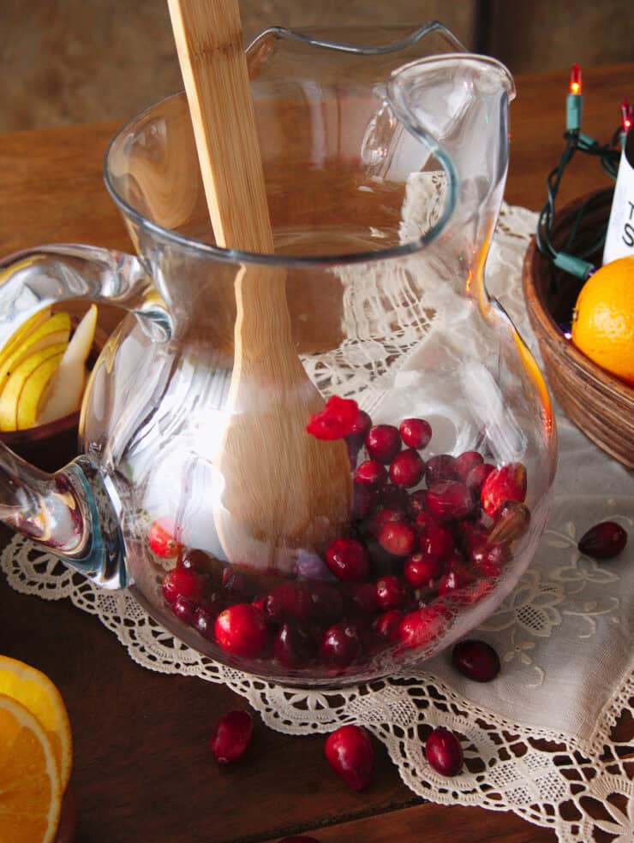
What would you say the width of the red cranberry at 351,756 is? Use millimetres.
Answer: 16
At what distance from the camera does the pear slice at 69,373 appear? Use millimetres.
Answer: 623
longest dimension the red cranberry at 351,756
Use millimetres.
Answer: 24
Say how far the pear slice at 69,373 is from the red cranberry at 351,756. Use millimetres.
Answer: 220
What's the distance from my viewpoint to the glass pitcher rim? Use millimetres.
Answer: 421
